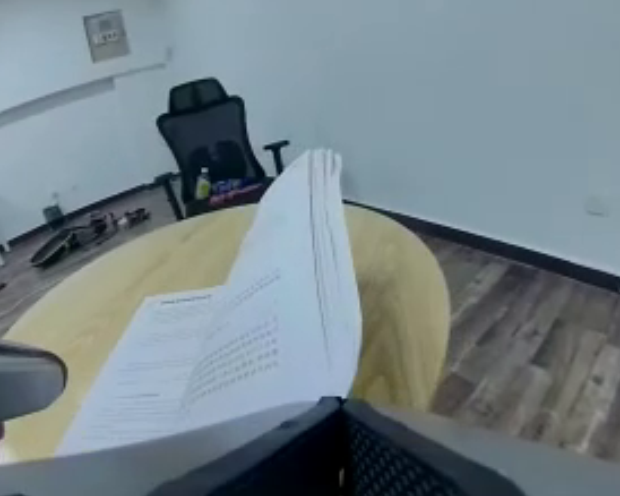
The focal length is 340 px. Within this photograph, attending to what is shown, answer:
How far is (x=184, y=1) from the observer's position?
3.003m

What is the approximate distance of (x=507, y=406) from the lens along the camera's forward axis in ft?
2.846

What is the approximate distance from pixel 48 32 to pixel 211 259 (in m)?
4.504

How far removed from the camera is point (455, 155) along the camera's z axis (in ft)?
4.952

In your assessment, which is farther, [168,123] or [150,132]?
[150,132]

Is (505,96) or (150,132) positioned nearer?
(505,96)

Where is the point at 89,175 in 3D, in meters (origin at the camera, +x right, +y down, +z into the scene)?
(-2.680, -0.851, 3.768)

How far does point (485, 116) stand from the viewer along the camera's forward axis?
130.7cm

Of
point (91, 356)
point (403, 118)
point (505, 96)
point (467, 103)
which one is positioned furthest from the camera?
point (403, 118)

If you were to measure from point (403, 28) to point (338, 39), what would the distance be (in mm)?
462

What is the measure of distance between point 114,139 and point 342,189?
3.163 metres

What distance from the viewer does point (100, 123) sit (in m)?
3.675

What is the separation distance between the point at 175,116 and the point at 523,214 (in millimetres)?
1928

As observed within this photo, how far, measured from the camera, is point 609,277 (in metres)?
1.111

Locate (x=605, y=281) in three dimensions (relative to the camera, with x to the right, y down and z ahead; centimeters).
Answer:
(122.2, 15.3, 113.2)

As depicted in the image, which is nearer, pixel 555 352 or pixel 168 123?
pixel 555 352

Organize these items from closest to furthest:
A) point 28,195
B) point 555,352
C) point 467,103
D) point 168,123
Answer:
point 555,352 < point 467,103 < point 168,123 < point 28,195

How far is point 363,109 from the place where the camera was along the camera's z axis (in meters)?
1.845

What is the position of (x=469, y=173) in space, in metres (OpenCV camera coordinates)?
(0.750, -0.352, 1.489)

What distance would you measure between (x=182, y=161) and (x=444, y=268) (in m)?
1.523

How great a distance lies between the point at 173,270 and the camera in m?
0.474

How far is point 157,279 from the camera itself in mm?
459

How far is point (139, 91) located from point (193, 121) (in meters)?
2.634
